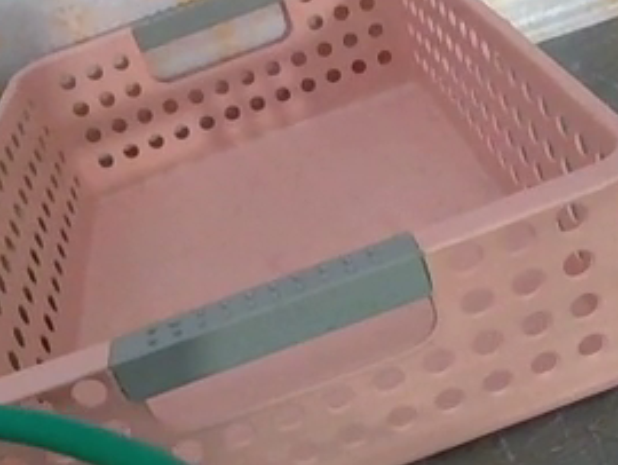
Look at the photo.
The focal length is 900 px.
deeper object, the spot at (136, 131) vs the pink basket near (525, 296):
the spot at (136, 131)
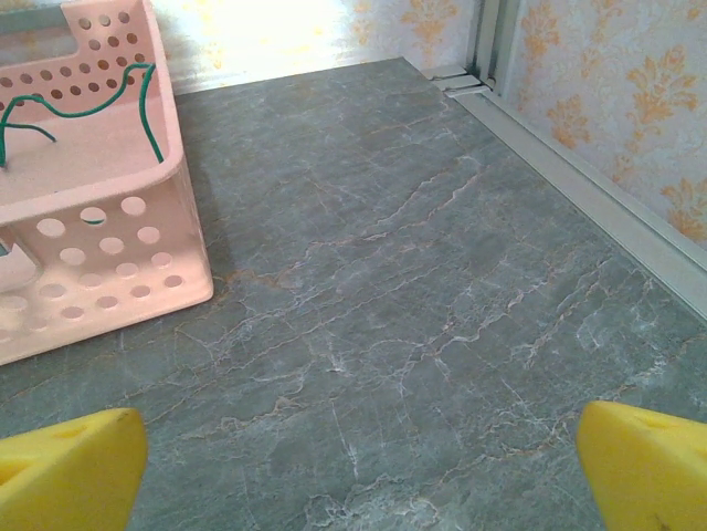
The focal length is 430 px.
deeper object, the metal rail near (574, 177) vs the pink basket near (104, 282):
the metal rail
